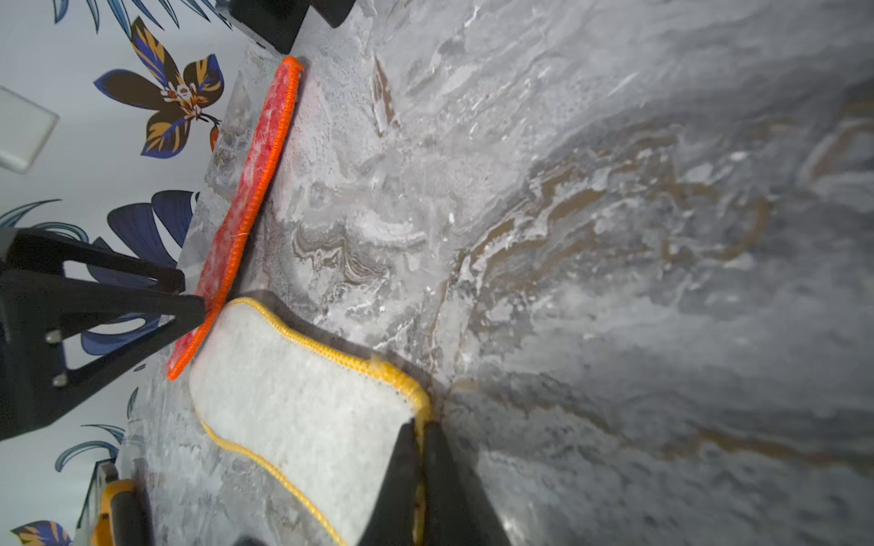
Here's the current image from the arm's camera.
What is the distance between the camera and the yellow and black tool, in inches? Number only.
9.5
